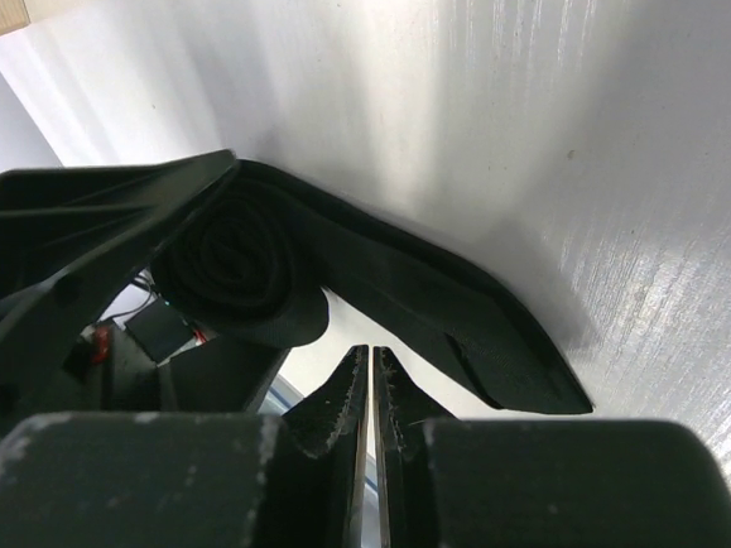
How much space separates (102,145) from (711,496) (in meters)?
0.48

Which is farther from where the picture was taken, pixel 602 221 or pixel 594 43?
pixel 602 221

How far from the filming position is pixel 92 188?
0.18 m

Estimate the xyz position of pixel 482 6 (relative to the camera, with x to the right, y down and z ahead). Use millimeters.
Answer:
(24, -55, 97)

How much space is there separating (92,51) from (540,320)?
1.007 feet

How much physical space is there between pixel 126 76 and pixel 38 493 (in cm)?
30.1

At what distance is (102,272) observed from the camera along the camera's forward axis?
0.472 ft

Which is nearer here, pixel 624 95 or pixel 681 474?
pixel 681 474

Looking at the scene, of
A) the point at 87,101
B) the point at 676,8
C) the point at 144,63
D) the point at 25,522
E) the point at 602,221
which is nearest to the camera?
the point at 25,522

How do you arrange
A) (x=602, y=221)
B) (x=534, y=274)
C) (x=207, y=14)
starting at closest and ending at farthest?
1. (x=602, y=221)
2. (x=534, y=274)
3. (x=207, y=14)

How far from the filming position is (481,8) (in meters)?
0.10

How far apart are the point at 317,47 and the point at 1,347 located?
0.384ft

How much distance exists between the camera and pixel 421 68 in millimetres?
119

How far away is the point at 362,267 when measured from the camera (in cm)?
18.5

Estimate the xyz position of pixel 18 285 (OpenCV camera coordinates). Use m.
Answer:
(-0.105, 0.004, 0.142)

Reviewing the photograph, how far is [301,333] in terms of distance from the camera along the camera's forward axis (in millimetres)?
232

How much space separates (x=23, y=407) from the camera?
12.1 cm

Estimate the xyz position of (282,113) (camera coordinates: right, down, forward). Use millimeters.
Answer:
(-31, -60, 179)

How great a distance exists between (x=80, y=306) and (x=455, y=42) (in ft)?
0.41

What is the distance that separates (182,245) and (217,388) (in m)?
0.07

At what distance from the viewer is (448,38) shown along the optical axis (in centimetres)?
10.8

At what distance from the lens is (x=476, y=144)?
12.0 centimetres

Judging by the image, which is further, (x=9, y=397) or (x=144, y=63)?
(x=144, y=63)
